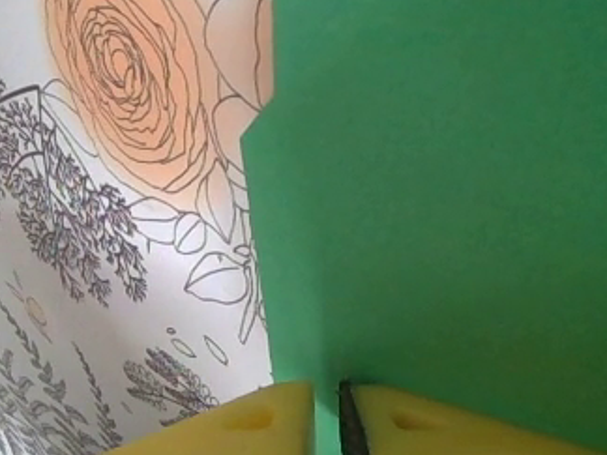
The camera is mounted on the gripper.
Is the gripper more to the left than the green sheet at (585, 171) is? yep
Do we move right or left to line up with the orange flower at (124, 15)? Left, no doubt.
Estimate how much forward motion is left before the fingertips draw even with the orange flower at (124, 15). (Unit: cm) 2.4 cm more.
